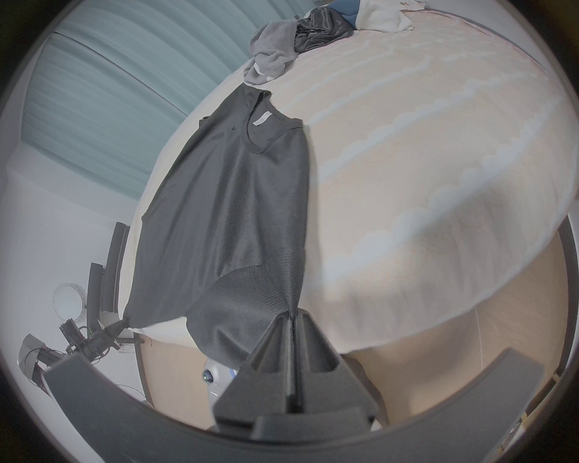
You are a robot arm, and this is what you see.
The spot at pixel x=183, y=230 — depth?

22.1 cm

What's nearer the camera in this picture, the spot at pixel x=388, y=271 or the spot at pixel x=266, y=315?

the spot at pixel x=388, y=271

Can you measure the spot at pixel x=388, y=271 to the spot at pixel x=266, y=315?

8.9 cm

the depth at the spot at pixel x=351, y=229?

10.1 cm

Give the depth of the spot at pixel x=353, y=354 relative to the camera.

9.3 cm

Estimate the distance from the camera to the spot at pixel x=229, y=212.

15.9 cm

